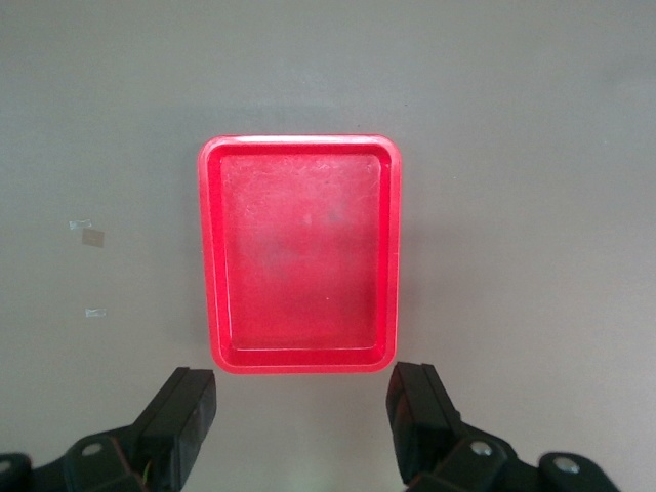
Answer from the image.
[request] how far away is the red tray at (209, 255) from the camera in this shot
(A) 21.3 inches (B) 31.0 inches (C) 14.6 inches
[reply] (A) 21.3 inches
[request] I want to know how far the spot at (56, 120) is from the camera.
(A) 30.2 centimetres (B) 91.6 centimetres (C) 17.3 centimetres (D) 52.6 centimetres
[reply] (D) 52.6 centimetres
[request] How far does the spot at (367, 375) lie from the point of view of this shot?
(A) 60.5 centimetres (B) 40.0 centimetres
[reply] (A) 60.5 centimetres
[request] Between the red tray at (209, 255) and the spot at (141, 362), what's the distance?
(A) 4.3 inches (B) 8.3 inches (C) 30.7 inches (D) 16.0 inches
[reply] (B) 8.3 inches
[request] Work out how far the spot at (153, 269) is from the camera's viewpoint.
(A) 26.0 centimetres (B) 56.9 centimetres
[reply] (B) 56.9 centimetres
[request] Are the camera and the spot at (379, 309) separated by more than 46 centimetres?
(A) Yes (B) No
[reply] (A) Yes
